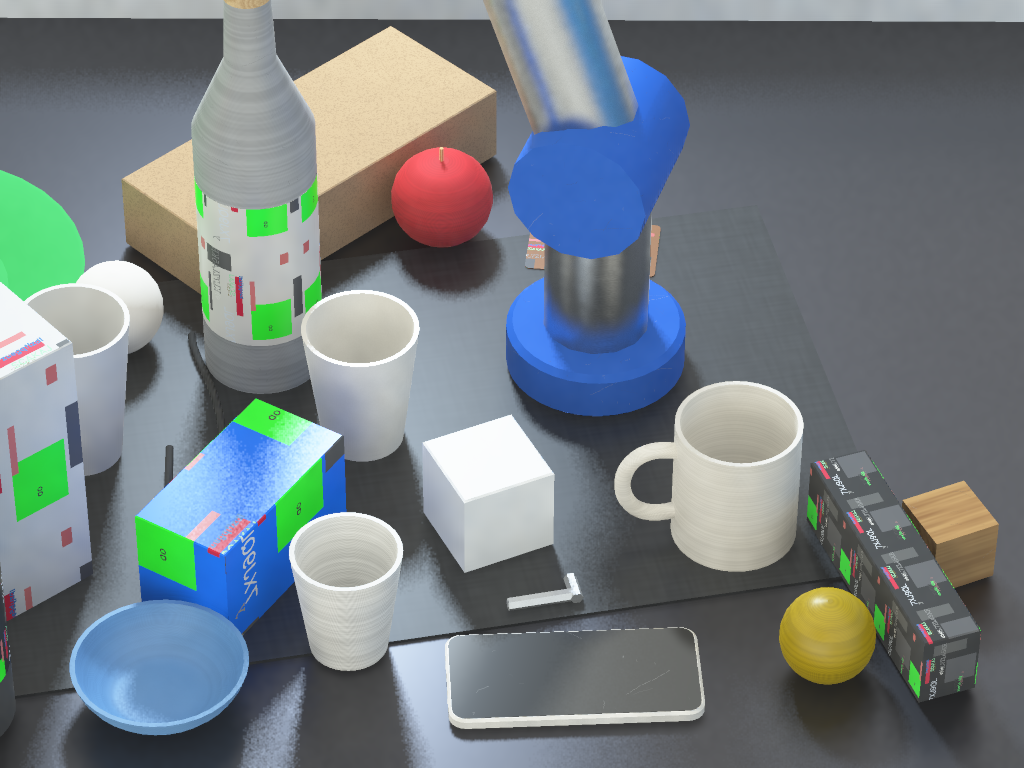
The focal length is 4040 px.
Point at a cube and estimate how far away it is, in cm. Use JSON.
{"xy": [488, 493], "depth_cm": 240.9}
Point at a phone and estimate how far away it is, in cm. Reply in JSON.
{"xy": [573, 678], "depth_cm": 236.8}
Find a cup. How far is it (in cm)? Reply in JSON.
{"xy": [362, 368], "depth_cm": 245.4}
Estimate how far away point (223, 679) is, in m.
2.362
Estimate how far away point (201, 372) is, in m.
2.576
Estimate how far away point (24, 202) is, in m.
2.686
